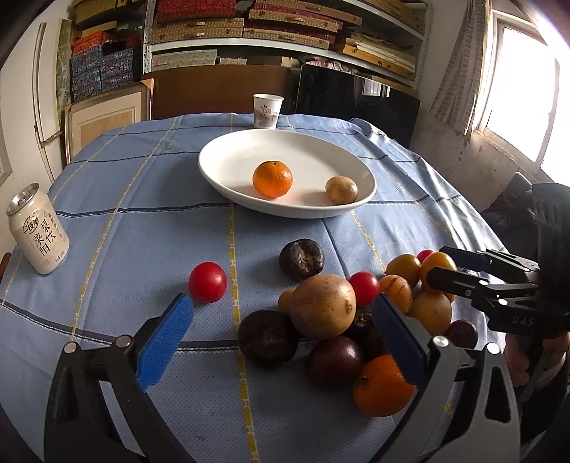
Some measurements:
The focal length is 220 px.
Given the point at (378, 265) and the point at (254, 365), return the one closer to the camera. the point at (254, 365)
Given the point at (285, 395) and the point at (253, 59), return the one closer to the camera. the point at (285, 395)
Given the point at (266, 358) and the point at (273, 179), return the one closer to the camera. the point at (266, 358)
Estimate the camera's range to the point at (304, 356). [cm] about 14.7 centimeters
